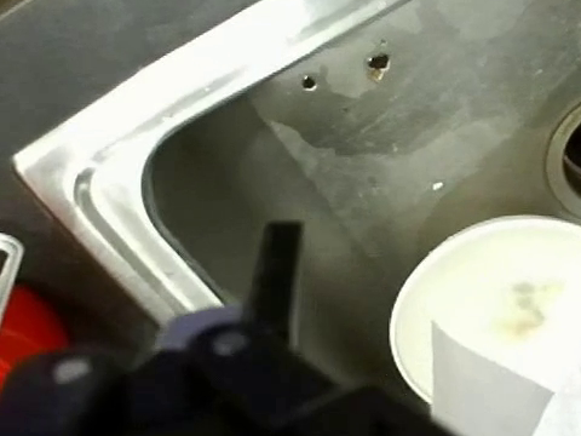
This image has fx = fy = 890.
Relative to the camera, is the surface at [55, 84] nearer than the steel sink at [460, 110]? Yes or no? Yes
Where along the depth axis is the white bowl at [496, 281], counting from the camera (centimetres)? Roughly 60.9 centimetres.
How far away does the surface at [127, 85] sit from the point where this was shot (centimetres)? The surface at [127, 85] sits about 44.0 centimetres away.
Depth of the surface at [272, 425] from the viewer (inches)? 3.8 inches or so.
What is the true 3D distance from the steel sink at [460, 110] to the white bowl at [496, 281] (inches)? About 4.8 inches apart.
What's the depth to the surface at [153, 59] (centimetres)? The surface at [153, 59] sits about 43.5 centimetres away.
